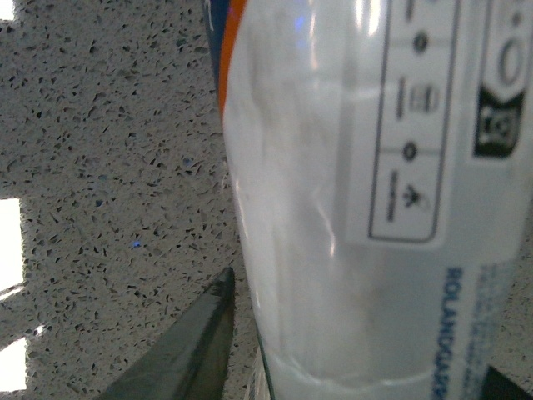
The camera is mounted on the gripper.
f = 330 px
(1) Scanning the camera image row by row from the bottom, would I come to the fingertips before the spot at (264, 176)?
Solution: Yes
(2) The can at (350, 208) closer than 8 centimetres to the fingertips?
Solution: Yes
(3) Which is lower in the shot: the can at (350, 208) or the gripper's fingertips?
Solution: The gripper's fingertips
